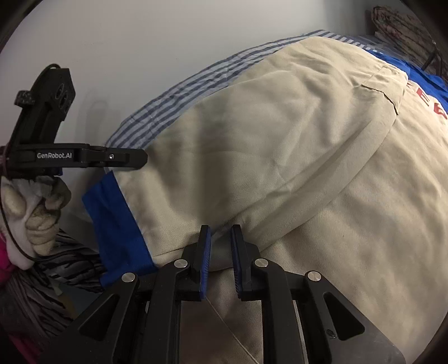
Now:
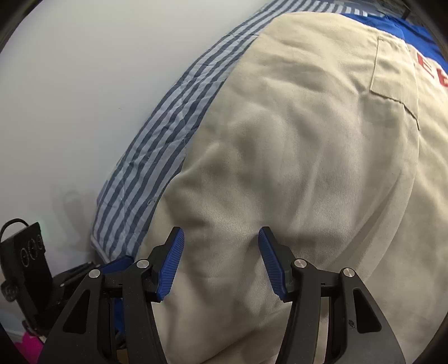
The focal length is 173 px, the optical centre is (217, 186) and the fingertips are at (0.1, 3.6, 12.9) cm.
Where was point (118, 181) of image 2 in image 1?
[153, 105]
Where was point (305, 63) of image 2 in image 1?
[321, 60]
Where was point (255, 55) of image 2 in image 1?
[289, 50]
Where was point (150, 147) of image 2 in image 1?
[193, 88]
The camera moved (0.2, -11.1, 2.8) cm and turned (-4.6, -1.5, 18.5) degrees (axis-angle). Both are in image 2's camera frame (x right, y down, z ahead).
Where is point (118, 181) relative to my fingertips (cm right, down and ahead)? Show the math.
Match in image 1: (153, 105)
Lens distortion: too large to triangulate
Depth by eye ≈ 22.7 cm
Right of the camera ≈ -14.9 cm
Down from the camera ≈ -0.7 cm
Offset = (right, down, depth) − fingertips = (-14.9, -0.7, 22.7) − (0.1, 3.6, 12.9) = (-15.0, -4.3, 9.8) cm
Between the fingers? no
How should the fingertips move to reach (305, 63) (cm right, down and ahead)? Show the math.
Match in image 1: (321, 60)
Lens distortion: too large to triangulate
Depth by eye ≈ 13.1 cm
Right of the camera ≈ 9.4 cm
Down from the camera ≈ -13.0 cm
Offset = (right, down, depth) − fingertips = (9.4, -13.0, 13.1) − (0.1, 3.6, 12.9) = (9.3, -16.6, 0.2) cm
Between the fingers? no
